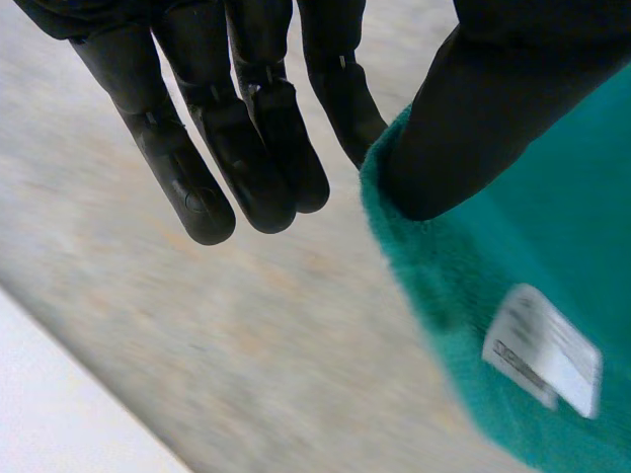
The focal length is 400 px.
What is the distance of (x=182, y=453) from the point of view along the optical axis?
528mm

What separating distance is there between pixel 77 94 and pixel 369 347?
61.6 centimetres

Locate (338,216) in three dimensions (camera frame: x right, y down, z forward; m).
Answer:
(0.033, -0.029, 0.570)

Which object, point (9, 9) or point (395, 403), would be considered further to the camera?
point (9, 9)

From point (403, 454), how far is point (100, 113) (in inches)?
26.67

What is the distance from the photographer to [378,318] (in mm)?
537

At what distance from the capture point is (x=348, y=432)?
0.513m

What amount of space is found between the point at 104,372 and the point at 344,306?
353 millimetres

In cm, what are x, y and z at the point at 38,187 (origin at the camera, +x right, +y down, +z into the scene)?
(-43.8, -7.7, 62.5)

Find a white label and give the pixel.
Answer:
(543, 345)

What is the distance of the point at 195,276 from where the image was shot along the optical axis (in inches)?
22.58

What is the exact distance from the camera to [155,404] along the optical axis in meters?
0.544

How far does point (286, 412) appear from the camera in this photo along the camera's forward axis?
526 millimetres

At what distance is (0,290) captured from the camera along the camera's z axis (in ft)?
1.945

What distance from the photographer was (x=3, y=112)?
2.163 feet

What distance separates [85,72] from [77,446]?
22.70 inches

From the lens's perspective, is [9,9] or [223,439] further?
[9,9]
